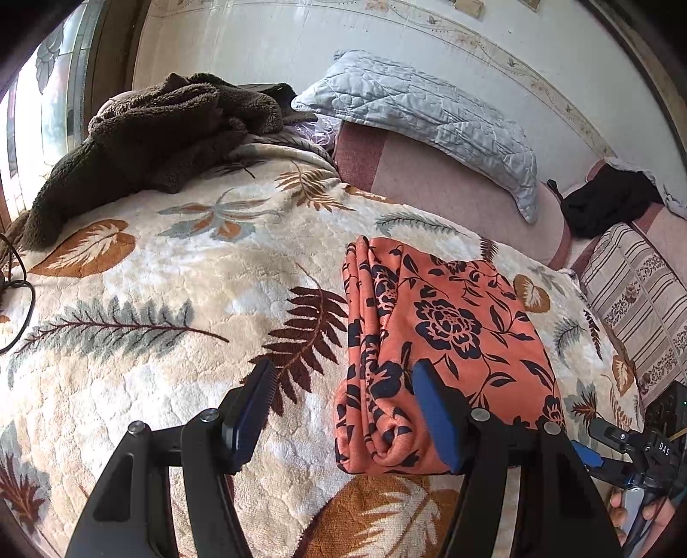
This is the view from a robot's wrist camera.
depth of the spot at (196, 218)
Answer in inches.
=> 11.5in.
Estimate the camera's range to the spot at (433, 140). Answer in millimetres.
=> 456mm.
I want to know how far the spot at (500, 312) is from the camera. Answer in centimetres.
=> 26.9cm.
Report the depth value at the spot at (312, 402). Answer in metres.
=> 0.184m.
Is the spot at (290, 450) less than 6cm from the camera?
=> No.
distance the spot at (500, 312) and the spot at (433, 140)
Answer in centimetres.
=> 38.9cm.
